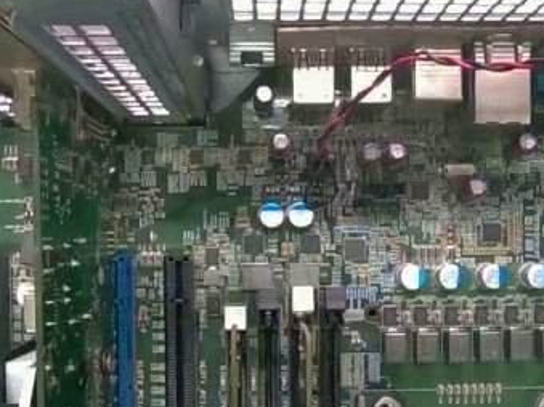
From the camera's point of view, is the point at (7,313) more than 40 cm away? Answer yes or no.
No
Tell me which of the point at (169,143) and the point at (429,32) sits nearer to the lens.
The point at (429,32)
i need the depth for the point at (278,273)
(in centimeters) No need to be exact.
About 21 cm
